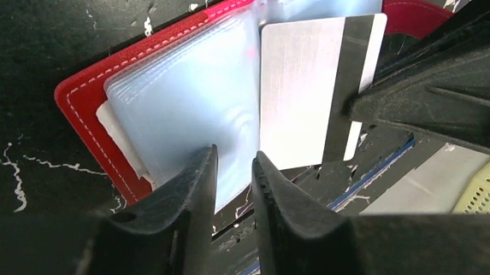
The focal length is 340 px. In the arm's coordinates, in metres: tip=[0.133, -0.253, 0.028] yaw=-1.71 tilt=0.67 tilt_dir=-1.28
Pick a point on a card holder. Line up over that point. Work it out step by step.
Card holder: pixel (186, 98)
Going straight down, the gripper lands at: (225, 149)
Offset right in the picture ≈ -0.017 m
Offset up in the picture ≈ 0.034 m
Picture right, in the arm's axes = (cos(yaw), sin(yaw)) = (cos(-1.71), sin(-1.71)) = (-0.139, -0.990)
Picture up, in the arm's axes = (-sin(yaw), cos(yaw)) = (0.990, -0.139)
Move = offset right · picture right + offset up · picture up = -0.017 · (-0.139, -0.990) + 0.034 · (0.990, -0.139) = (0.036, 0.012) m
Goal = tip + move = (0.133, -0.253) + (0.036, 0.012) = (0.169, -0.241) m
Distance to move = √(0.036² + 0.012²) = 0.038 m
Lined up already (within 0.02 m)? 0.038 ≥ 0.02, so no
